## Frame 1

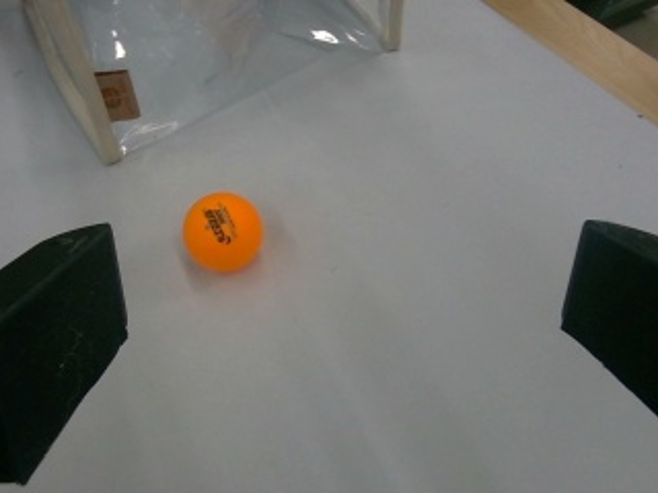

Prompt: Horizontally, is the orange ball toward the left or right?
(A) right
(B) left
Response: (B)

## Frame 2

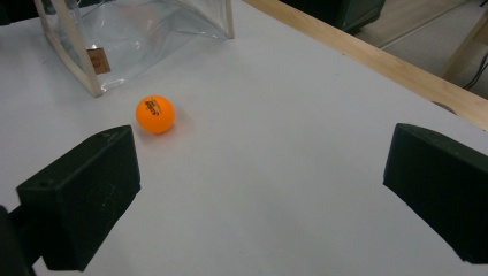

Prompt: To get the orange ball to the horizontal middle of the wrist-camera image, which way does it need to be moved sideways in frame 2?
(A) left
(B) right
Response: (B)

